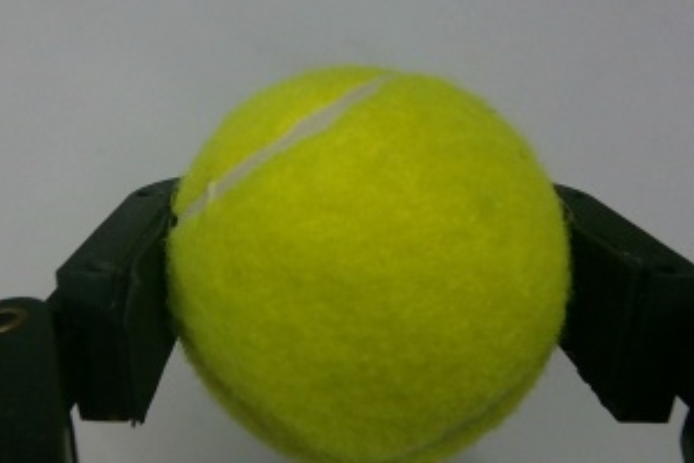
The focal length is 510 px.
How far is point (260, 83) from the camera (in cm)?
19.9
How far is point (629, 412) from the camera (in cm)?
7.3
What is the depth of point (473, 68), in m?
0.207
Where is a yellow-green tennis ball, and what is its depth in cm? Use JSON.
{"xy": [370, 239], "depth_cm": 6.5}
